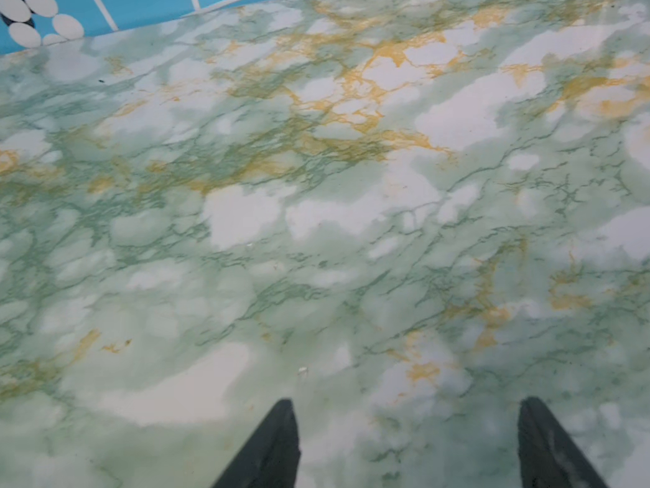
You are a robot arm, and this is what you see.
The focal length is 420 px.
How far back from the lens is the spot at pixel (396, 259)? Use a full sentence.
The spot at pixel (396, 259) is at a depth of 20.9 cm.
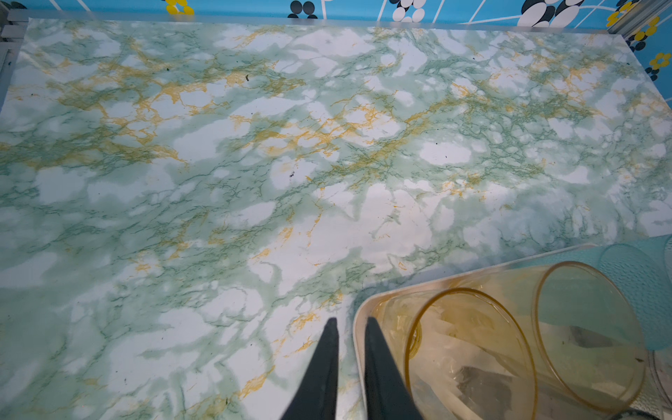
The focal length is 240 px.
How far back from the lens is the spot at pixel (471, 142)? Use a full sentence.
The spot at pixel (471, 142) is at a depth of 37.9 cm.
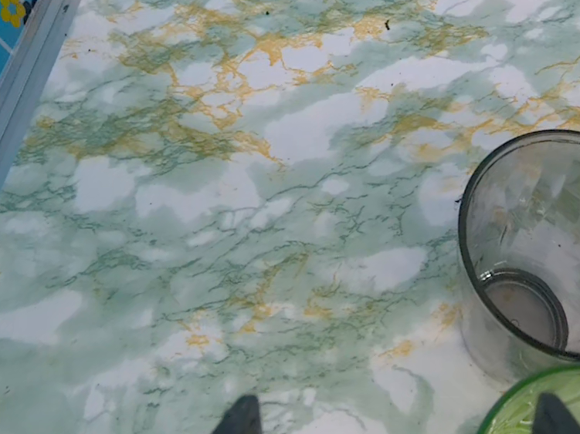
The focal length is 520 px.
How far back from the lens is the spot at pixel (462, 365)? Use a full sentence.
The spot at pixel (462, 365) is at a depth of 30.8 cm.
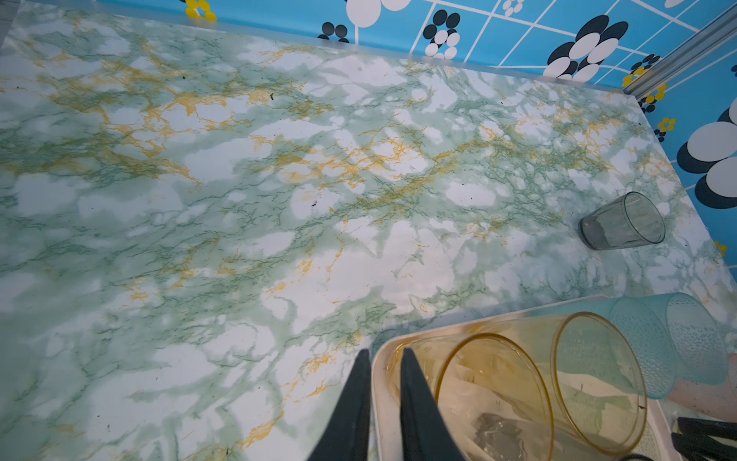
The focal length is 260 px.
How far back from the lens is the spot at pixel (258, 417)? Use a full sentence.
The spot at pixel (258, 417) is at a depth of 24.0 cm.
